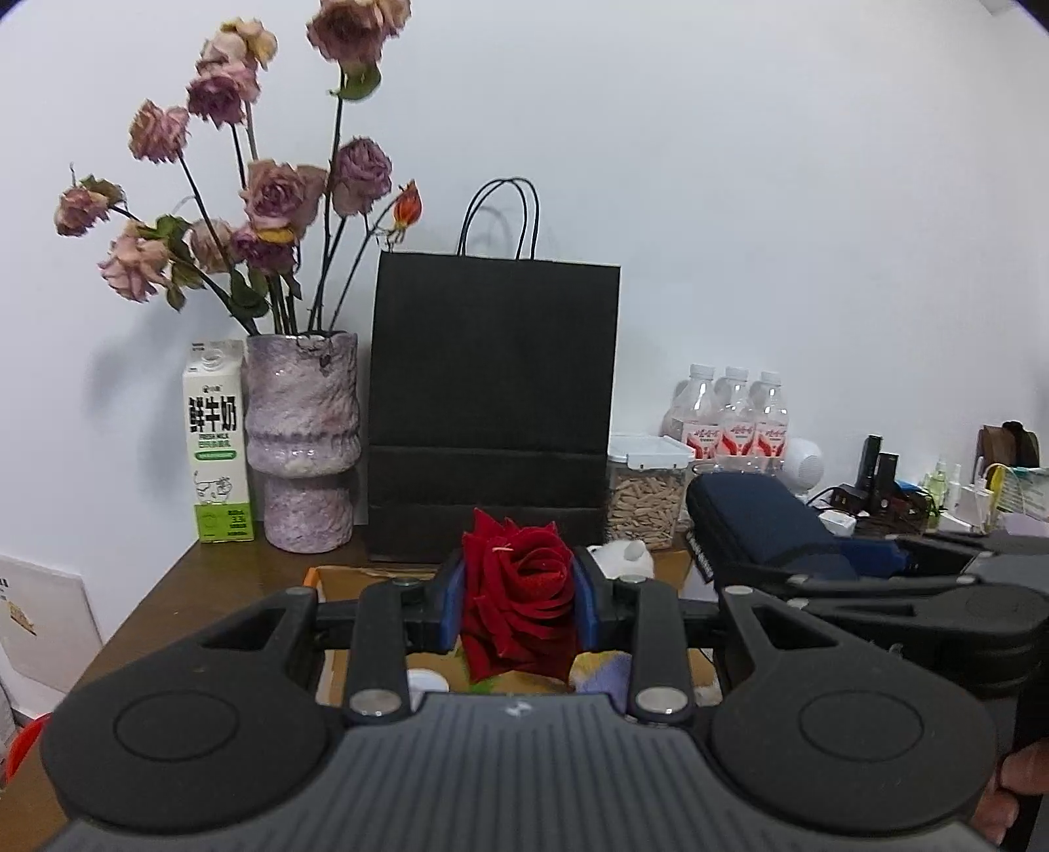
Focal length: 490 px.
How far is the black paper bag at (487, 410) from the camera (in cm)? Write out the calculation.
Actual size ~ 24.9 cm
Opposite edges: (369, 403), (608, 419)
Apparent size = sqrt((608 - 369)**2 + (419 - 403)**2) = 240 px
Depth = focal length * actual size / apparent size = 490 * 24.9 / 240 = 50.8 cm
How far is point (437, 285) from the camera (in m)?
0.47
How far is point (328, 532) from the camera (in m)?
0.51
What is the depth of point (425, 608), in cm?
9.8
